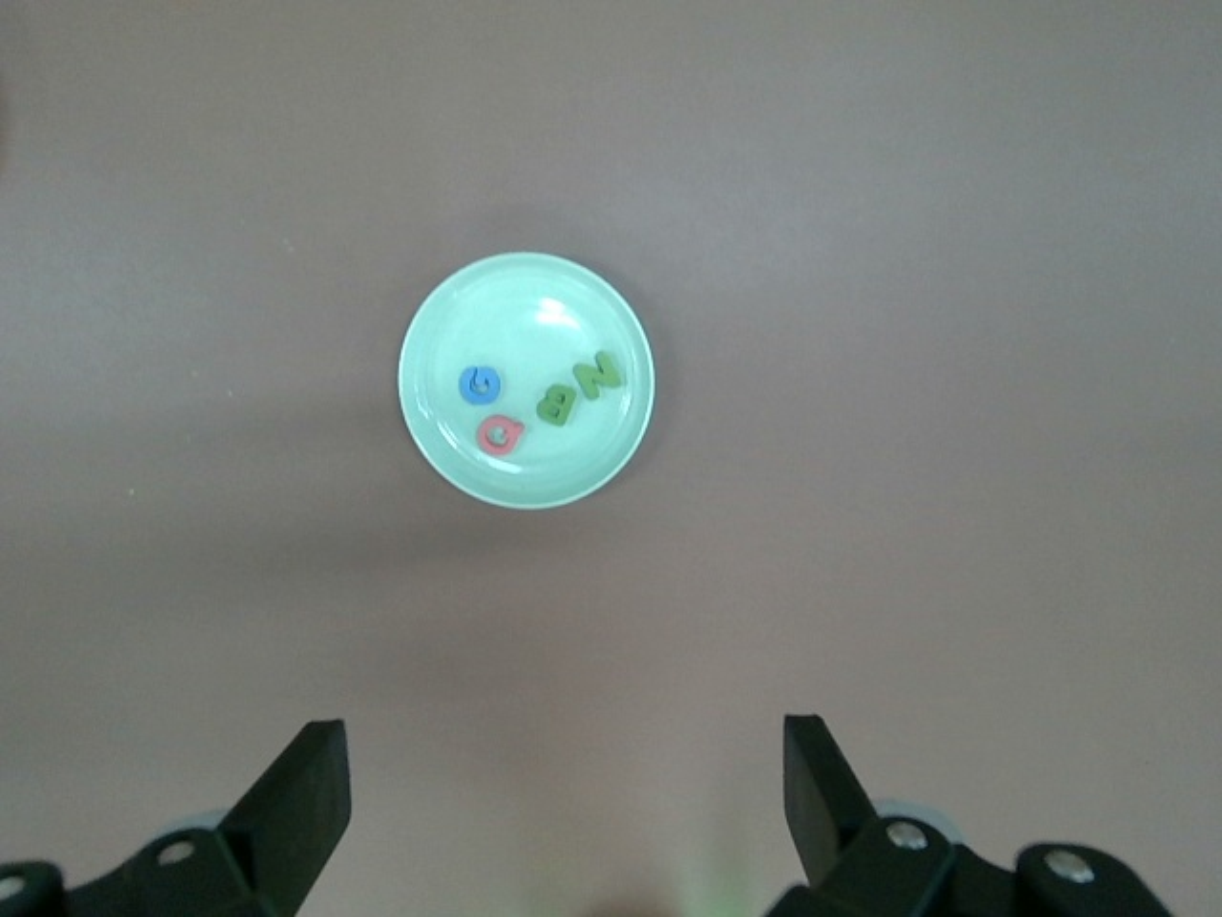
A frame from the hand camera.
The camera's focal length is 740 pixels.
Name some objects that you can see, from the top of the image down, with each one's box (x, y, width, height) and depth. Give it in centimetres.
1. mint green plate: [399, 252, 256, 256]; 59.6 cm
2. green letter: [573, 352, 49, 47]; 59.4 cm
3. green letter: [537, 384, 40, 42]; 59.7 cm

